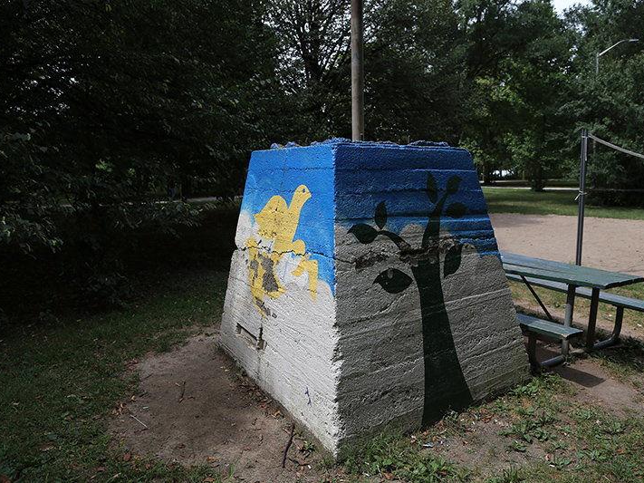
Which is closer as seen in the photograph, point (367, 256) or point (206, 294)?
point (367, 256)

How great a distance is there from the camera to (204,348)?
4.43m

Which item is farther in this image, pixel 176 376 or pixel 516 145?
pixel 516 145

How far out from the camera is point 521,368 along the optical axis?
3.36 meters

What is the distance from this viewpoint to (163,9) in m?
5.88

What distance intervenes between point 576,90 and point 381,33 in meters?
11.5

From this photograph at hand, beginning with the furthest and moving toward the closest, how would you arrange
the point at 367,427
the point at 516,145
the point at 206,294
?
the point at 516,145
the point at 206,294
the point at 367,427

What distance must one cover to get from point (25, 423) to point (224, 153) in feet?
14.2

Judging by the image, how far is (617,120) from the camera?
16.5 meters

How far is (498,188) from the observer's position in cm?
3455

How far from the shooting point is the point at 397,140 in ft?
40.6

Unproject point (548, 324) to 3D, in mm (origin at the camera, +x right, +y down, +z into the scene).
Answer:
(1965, 723, 3563)

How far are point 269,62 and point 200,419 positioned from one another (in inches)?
276

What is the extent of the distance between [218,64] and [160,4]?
118cm

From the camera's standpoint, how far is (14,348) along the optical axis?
4.50 metres

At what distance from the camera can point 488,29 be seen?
2111 centimetres

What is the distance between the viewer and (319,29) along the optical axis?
37.3 ft

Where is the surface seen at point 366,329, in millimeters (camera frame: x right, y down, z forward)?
(281, 553, 2630)

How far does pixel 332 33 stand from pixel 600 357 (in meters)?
10.5

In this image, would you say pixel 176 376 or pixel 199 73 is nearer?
pixel 176 376

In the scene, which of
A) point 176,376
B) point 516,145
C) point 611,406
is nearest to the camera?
point 611,406

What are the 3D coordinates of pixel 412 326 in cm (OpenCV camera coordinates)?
(62, 58, 282)

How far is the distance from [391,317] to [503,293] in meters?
1.12
